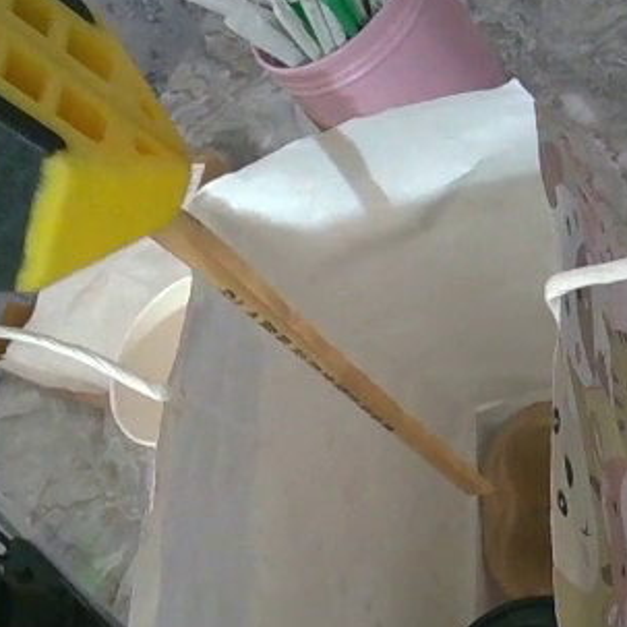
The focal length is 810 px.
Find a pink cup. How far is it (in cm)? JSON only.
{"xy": [421, 52], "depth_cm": 43.2}
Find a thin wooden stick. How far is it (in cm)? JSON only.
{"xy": [185, 236], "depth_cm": 18.1}
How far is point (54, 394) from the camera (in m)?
0.738
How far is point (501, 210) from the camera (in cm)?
25.1
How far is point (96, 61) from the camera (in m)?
0.162
